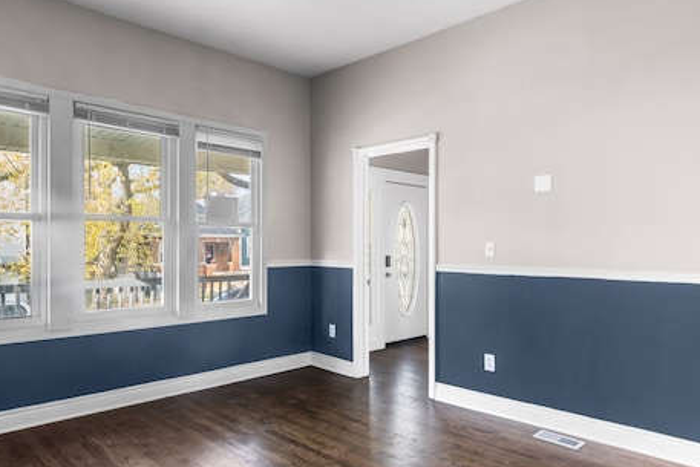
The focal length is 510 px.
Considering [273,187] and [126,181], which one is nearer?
[126,181]

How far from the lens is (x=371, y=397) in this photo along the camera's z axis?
4.31m

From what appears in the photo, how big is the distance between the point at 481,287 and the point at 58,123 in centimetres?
338

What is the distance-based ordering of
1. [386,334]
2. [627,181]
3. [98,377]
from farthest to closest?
[386,334]
[98,377]
[627,181]

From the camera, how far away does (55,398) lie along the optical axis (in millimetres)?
3635

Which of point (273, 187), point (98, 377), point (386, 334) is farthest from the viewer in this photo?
point (386, 334)

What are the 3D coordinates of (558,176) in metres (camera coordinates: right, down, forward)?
(1.44, -0.40, 3.56)

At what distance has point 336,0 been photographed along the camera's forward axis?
12.0ft

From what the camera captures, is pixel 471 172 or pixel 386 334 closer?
pixel 471 172

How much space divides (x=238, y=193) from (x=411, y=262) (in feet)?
8.82

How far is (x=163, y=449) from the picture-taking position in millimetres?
3230

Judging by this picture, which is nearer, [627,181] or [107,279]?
[627,181]

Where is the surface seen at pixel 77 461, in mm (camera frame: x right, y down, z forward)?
(-1615, 1345, 3033)

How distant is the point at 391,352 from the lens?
5945mm

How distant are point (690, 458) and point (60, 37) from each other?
16.2 feet

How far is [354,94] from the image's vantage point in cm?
491

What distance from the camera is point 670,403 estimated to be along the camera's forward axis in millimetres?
3116

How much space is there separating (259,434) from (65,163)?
7.85 ft

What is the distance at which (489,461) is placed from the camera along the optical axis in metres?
3.10

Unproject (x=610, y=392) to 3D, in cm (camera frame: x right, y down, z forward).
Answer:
(166, 101, 334)

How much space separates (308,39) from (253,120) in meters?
0.98

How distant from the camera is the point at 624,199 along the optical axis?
327 centimetres

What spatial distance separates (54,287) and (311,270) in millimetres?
2470
